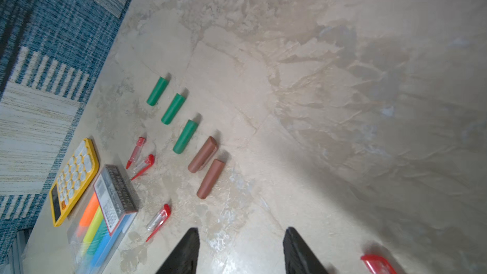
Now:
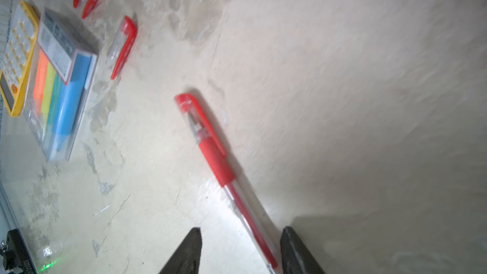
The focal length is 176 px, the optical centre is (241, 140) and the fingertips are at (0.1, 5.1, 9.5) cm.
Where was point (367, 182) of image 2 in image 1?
out of view
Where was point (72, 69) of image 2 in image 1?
[117, 226]
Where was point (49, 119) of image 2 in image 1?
[89, 249]
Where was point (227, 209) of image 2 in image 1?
out of view
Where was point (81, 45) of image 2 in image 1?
[127, 206]
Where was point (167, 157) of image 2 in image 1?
out of view
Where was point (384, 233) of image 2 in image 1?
out of view
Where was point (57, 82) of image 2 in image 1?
[103, 226]
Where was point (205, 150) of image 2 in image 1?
out of view
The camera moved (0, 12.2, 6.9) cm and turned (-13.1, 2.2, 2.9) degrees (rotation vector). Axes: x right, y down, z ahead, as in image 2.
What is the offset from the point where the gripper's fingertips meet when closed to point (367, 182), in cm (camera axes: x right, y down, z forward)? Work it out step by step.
Match in image 1: out of view, so can't triangulate
Estimated depth ≈ 8.1 cm
Right of the camera = (x - centre x) × depth / focal length = (367 - 241) × 8.1 / 176 = 5.8 cm
Down from the camera = (y - centre y) × depth / focal length = (182 - 140) × 8.1 / 176 = 1.9 cm
From the fingertips = (right, down, depth) - fingertips = (5.8, 1.9, 8.1) - (0.1, 5.1, 9.5) = (5.7, -3.2, -1.4) cm
Between the fingers? no
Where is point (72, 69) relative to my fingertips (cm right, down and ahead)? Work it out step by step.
Match in image 1: (117, 226)
Lens distortion: small, but non-square pixels can throw off triangulation
Estimated depth ≈ 17.1 cm
Right of the camera ≈ -16.5 cm
Down from the camera ≈ -6.4 cm
From the fingertips = (right, down, depth) - fingertips = (-16.5, -6.4, 17.1) - (0.1, 5.1, 9.5) = (-16.6, -11.5, 7.6) cm
Between the fingers? no
